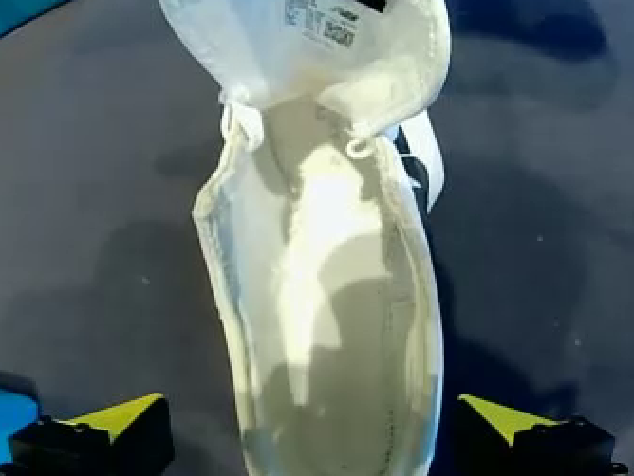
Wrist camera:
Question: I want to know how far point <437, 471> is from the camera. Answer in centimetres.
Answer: Its depth is about 18.6cm.

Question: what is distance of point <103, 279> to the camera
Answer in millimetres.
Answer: Approximately 242mm.

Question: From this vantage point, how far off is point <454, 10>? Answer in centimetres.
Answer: About 25.3cm.

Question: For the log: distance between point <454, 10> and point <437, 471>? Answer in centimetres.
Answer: 30.7cm or so.

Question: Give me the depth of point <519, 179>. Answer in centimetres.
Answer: Around 21.8cm.

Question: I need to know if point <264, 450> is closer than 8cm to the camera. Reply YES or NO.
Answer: NO

